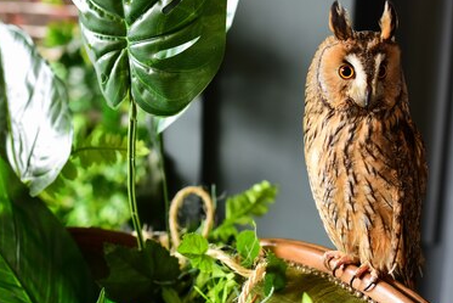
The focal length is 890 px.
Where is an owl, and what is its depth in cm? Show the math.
Pixel: (364, 150)
Edge pixels: (335, 1), (374, 284)
Span in pixels = √((374 − 335)² + (284 − 1)²) = 286 px
Real span ≈ 29.0 cm
Distance from the camera = focal length × real span / span in pixels = 890 × 29.0 / 286 = 90.2 cm
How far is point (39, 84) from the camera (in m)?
1.190
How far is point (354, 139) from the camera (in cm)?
89.6
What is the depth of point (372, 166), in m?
0.898
